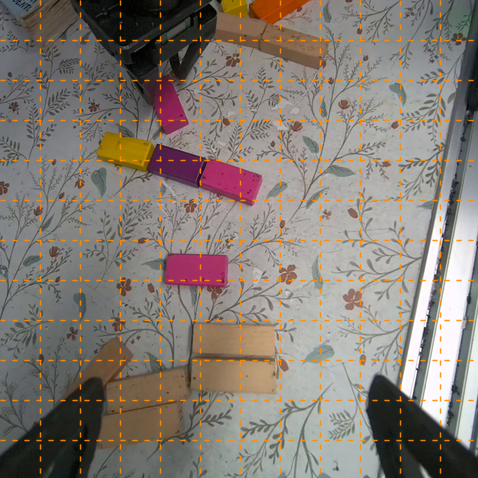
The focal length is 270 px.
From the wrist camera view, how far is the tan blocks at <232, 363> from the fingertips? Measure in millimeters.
154
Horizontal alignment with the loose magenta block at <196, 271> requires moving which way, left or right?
left
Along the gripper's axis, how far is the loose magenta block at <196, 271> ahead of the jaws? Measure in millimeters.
155
